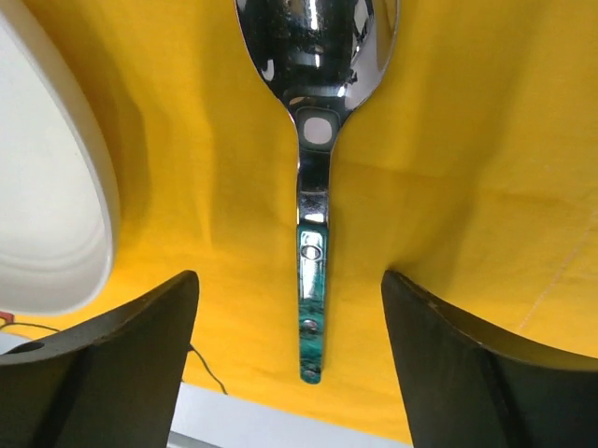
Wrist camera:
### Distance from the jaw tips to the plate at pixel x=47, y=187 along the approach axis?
About 3.9 centimeters, forward only.

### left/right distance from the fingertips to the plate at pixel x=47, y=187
Estimate: 11.0 centimeters to the left.

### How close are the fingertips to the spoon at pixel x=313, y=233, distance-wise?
About 2.3 centimeters.

